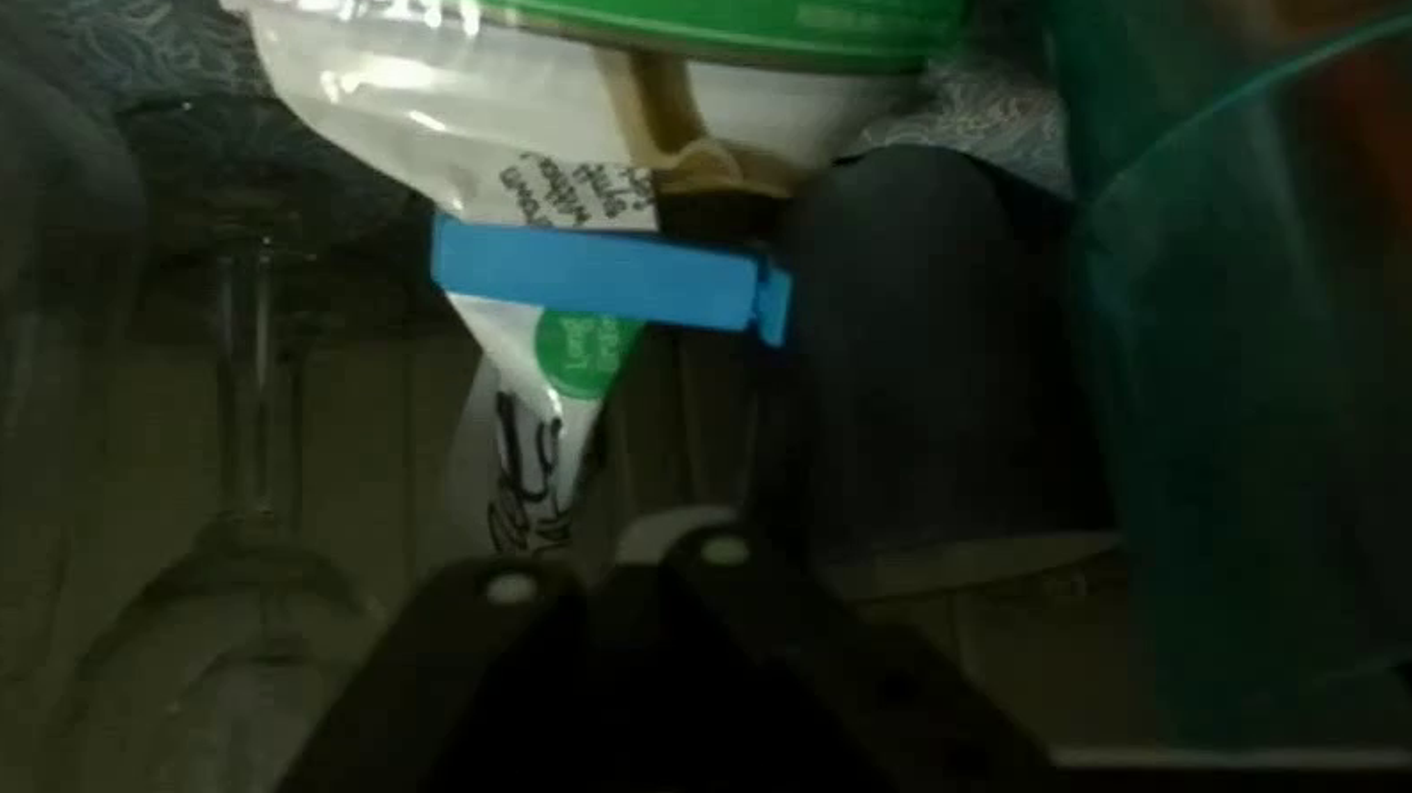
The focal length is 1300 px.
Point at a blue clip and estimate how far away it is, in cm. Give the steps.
Position in the image: (621, 274)
Endpoints: (432, 245), (788, 303)
Apparent size = sqrt((788 - 432)^2 + (303 - 245)^2) = 361 px
Physical size ≈ 5.6 cm
Depth = focal length * physical size / apparent size = 1300 * 5.6 / 361 = 20.2 cm
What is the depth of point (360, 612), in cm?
25.6
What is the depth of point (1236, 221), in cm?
14.2
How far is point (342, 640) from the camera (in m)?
0.251
